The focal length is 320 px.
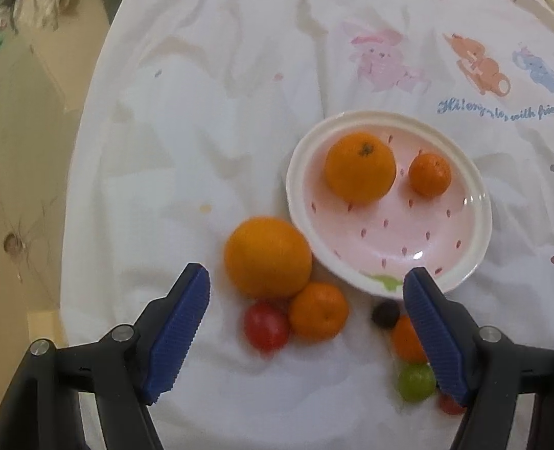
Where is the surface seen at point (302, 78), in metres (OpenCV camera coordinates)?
(0.027, -0.164, 0.326)

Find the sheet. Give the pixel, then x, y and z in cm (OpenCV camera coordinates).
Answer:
(227, 64), at (-6.1, -18.5, 33.1)

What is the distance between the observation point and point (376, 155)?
0.246 metres

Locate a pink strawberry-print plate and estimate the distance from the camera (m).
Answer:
[466, 263], 0.232 m

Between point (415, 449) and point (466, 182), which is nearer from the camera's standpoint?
point (415, 449)

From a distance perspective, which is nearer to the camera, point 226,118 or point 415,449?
point 415,449

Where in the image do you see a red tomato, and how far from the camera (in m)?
(266, 326), 0.209 m

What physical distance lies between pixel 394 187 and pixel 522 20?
24.44 inches

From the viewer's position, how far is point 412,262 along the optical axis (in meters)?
0.257

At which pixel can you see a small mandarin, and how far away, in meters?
[429, 173], 0.266 meters

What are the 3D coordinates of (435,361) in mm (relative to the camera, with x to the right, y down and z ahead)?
(45, 41, 78)

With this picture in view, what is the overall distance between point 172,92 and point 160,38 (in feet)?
0.303

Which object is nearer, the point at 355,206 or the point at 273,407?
the point at 273,407

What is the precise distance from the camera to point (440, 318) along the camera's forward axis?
0.261 ft

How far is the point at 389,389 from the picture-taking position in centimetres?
20.7

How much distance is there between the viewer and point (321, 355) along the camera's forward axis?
222mm

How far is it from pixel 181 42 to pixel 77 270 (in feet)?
0.920

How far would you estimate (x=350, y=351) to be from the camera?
225mm

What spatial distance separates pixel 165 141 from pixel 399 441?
32.1 centimetres

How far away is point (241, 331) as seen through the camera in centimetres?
22.0

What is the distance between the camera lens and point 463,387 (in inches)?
2.31
